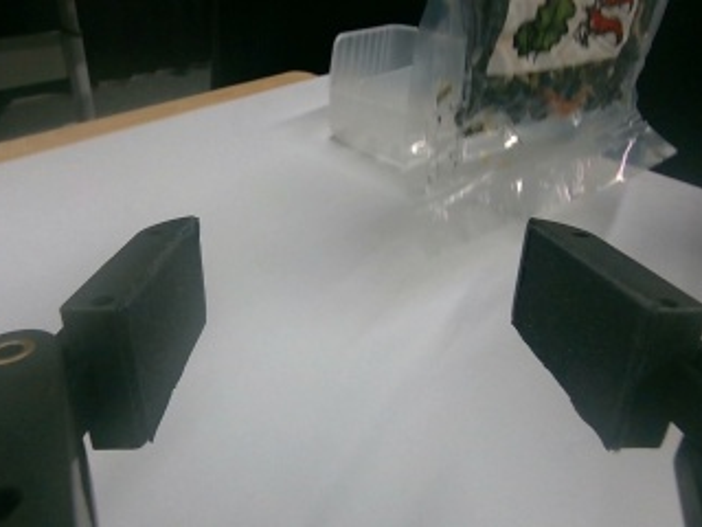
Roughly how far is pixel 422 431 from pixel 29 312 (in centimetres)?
20.3

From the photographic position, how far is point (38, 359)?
6.4 cm

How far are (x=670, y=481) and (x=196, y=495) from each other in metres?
0.21

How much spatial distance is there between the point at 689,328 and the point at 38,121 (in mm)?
2123

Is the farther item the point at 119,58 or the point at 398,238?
the point at 119,58

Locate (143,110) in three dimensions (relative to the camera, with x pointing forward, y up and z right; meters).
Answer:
(0.500, 0.163, -0.222)

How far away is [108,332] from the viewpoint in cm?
6.8

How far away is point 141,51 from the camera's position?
2.15 metres

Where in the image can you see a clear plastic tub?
(376, 93)

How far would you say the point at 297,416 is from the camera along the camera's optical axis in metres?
0.21

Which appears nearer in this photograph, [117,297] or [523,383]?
[117,297]

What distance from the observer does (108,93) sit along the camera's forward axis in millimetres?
2075

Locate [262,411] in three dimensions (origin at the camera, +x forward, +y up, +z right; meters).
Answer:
(0.213, -0.067, -0.040)

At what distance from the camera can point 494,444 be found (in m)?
0.22

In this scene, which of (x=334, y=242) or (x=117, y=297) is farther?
(x=334, y=242)

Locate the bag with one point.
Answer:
(534, 66)

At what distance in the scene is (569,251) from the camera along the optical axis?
0.09 metres

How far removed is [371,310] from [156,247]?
20.2 centimetres

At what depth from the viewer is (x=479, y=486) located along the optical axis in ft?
0.66
